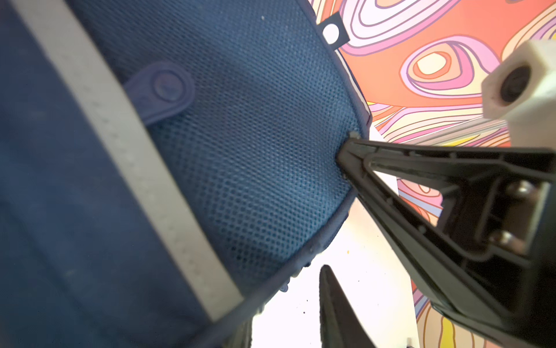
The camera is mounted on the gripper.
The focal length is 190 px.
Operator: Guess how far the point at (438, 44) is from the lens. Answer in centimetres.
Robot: 44 centimeters
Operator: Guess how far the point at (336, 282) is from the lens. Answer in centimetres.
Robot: 8 centimeters
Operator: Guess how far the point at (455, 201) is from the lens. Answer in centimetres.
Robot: 10 centimeters
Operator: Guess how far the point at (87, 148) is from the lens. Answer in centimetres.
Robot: 5 centimeters
